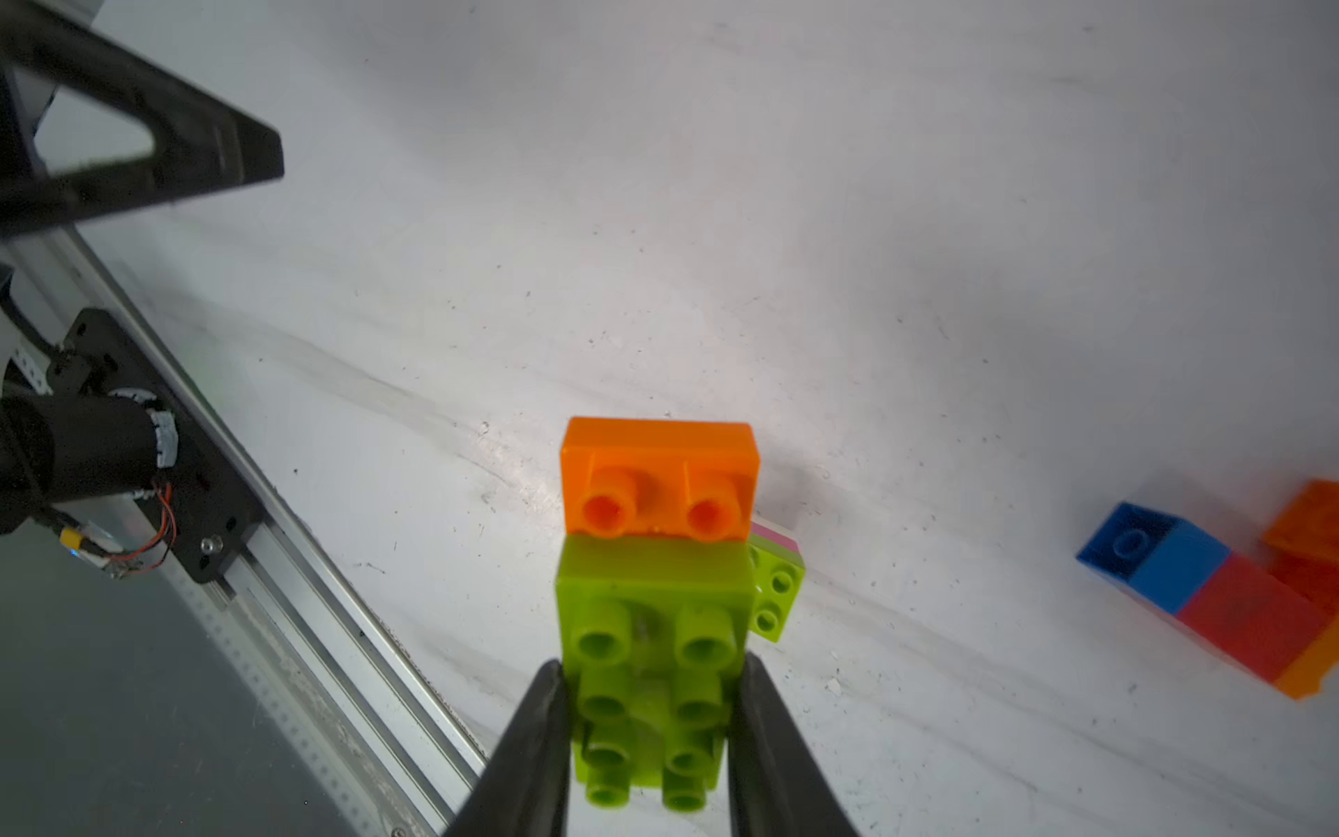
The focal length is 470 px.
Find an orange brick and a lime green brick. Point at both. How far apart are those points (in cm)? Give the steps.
Orange brick: at (660, 464), depth ≈ 7.9 cm
Lime green brick: at (652, 616), depth ≈ 8.0 cm
Offset across the image ≈ 2.4 cm
Depth offset = 8.0 − 7.9 = 0.1 cm
Distance = √(offset across the image² + depth offset²) = √(2.4² + 0.1²) = 2.4 cm
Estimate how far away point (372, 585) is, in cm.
29.5
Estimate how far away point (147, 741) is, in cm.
33.7
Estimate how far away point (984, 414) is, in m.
0.22
